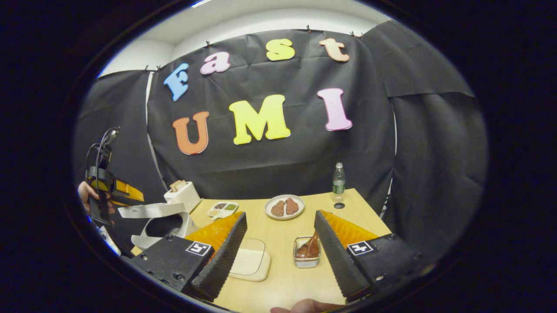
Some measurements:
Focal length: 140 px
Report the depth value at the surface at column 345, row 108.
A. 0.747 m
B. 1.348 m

A.

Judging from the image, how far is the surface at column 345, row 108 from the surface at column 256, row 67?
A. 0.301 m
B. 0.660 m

B.

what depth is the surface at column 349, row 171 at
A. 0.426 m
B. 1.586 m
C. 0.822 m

C.

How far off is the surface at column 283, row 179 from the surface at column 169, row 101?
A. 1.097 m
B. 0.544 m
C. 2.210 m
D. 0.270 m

A.

